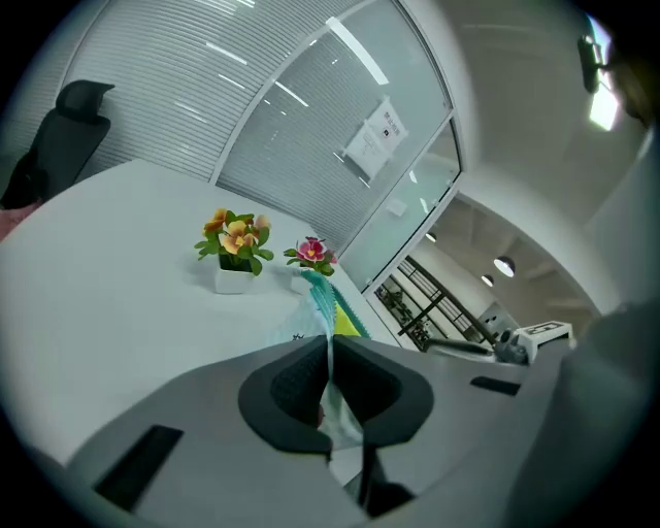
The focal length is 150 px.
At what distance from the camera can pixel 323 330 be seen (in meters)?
0.115

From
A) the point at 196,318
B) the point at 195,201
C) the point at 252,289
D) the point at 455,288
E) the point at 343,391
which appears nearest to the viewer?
the point at 343,391

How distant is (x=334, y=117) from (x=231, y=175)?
0.617 metres

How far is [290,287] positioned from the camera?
1.300 ft

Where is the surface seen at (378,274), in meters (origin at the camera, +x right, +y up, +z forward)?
(0.695, -0.190, 2.099)

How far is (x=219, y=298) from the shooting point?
0.242 m

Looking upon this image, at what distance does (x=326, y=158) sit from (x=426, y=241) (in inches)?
138.55

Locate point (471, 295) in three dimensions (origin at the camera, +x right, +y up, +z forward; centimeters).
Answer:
(315.2, -75.9, 268.3)

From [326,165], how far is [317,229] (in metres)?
0.438

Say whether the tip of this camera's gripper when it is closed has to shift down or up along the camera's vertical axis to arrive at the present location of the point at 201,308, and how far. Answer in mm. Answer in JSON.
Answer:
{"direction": "down", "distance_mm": 24}

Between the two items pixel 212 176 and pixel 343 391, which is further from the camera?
pixel 212 176

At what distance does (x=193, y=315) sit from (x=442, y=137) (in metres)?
2.356

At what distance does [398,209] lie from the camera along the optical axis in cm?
200.4

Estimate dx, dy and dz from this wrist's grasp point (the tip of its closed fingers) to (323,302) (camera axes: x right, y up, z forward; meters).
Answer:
(-0.013, 0.018, 0.021)

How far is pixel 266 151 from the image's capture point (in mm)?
639

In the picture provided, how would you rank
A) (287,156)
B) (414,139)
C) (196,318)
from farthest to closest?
(414,139), (287,156), (196,318)

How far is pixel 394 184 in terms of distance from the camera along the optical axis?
1.152m

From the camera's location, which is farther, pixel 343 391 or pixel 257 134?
pixel 257 134

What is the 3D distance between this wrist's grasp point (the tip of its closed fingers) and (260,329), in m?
0.203

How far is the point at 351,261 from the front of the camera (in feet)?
7.794

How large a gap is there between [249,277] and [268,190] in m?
0.684

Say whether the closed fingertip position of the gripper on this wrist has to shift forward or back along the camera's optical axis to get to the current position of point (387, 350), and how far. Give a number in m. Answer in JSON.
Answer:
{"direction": "back", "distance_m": 0.032}

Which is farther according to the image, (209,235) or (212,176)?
(212,176)

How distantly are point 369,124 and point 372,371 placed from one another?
1123mm

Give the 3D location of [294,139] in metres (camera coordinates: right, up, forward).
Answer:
(-0.174, 0.616, 0.661)

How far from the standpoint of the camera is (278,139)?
62.9cm

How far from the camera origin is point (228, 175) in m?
0.624
